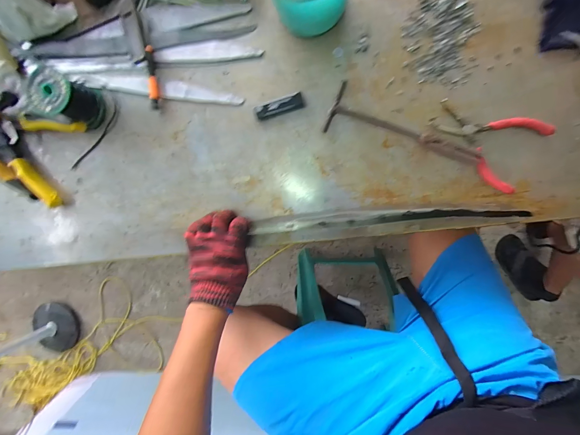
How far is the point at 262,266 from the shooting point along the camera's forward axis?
4.083 feet

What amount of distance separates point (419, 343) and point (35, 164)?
734 millimetres

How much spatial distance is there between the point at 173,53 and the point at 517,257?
1.33 m

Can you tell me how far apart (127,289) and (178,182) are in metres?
1.14

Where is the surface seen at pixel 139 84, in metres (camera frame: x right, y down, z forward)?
(-0.248, -0.219, 0.443)

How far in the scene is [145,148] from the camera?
0.46 m

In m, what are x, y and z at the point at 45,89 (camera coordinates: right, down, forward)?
(-0.361, -0.189, 0.397)

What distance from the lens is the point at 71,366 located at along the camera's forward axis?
1.37m

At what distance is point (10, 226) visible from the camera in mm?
528

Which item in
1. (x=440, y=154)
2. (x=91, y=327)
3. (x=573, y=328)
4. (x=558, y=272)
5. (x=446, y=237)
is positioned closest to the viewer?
(x=440, y=154)

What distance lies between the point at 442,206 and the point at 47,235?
705 mm

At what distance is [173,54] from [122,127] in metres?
0.15

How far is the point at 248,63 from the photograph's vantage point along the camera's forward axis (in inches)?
16.53

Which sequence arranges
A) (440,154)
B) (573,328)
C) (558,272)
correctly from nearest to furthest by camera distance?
(440,154)
(558,272)
(573,328)

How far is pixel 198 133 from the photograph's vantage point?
0.44m

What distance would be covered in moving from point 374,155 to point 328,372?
355mm

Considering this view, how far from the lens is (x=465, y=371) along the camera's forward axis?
37.1 cm

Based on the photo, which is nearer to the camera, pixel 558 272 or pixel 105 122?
pixel 105 122

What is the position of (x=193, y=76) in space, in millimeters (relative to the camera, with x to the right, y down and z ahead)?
(-155, -226, 430)

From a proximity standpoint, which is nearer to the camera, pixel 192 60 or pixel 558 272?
pixel 192 60

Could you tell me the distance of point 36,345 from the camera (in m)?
1.34

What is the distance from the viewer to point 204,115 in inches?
17.15

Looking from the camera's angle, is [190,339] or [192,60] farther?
[192,60]
